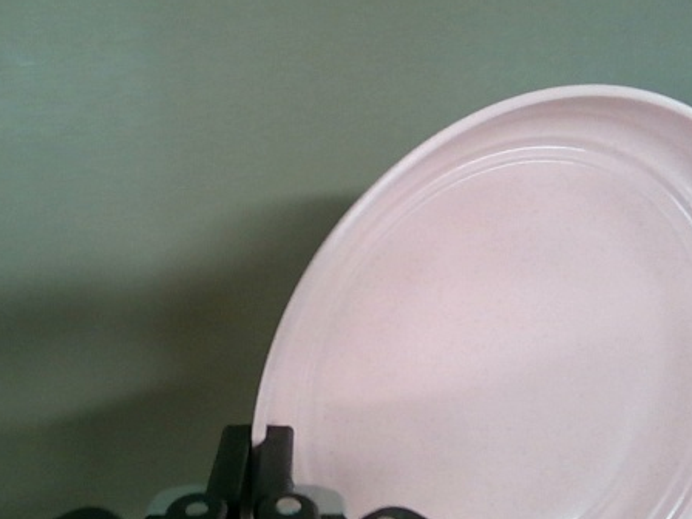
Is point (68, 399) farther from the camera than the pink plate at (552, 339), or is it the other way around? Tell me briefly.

point (68, 399)

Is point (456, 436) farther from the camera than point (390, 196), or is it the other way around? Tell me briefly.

point (456, 436)

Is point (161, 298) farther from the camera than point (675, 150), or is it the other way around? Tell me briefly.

point (161, 298)

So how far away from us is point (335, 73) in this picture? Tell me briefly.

292 mm, roughly.

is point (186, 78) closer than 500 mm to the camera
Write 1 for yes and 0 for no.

1

